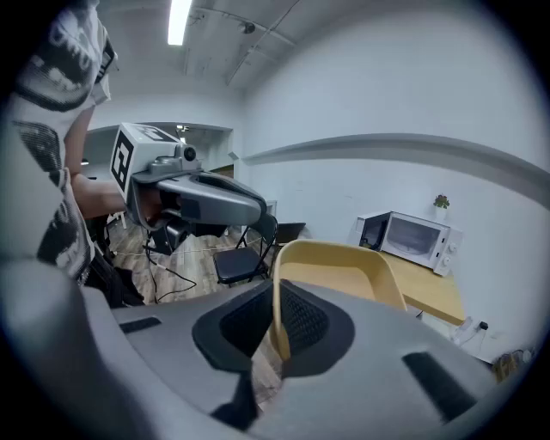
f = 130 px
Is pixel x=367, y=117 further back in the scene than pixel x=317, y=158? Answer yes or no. no
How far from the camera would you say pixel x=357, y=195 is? 102 centimetres
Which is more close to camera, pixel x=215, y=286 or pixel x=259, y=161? pixel x=215, y=286
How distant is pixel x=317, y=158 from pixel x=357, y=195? 60 centimetres
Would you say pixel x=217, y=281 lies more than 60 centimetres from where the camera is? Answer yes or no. yes
